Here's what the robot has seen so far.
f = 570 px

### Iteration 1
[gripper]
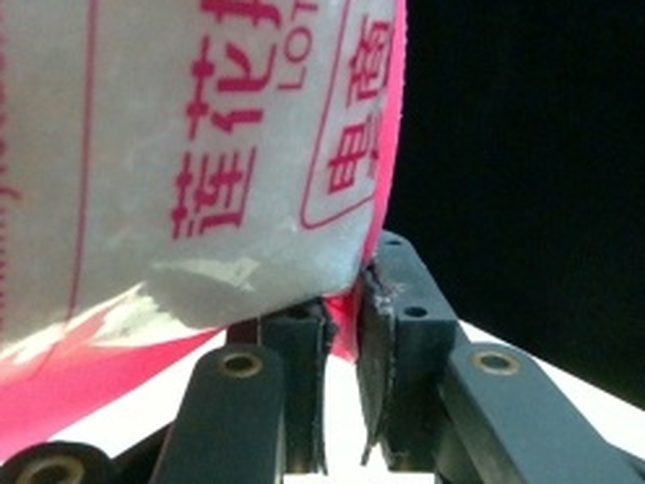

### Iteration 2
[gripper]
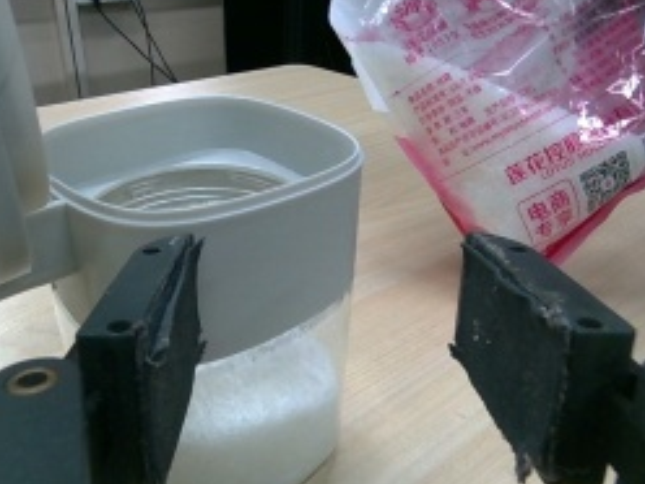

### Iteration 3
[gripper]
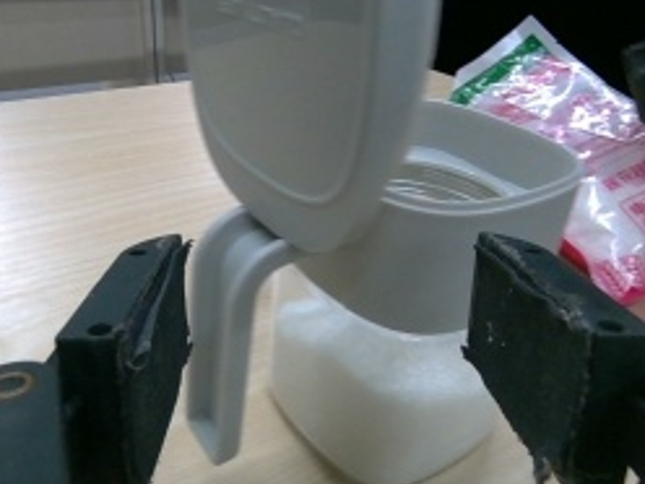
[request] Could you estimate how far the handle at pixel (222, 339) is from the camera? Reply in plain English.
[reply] Depth: 141 mm.
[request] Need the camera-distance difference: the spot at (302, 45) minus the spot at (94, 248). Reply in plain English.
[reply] -185 mm.
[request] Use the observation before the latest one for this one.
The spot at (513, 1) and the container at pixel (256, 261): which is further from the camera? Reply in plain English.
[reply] the spot at (513, 1)
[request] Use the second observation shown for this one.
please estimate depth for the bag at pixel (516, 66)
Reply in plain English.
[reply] 260 mm, roughly.
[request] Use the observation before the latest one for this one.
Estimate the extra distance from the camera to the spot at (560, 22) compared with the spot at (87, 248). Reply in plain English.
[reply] Something like 151 mm.
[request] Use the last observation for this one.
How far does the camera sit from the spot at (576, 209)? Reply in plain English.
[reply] It's 301 mm away.
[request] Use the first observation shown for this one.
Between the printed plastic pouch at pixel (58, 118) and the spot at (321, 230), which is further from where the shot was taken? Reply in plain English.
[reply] The spot at (321, 230) is further away.
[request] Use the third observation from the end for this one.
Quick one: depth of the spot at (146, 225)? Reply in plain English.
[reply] Roughly 69 mm from the viewpoint.
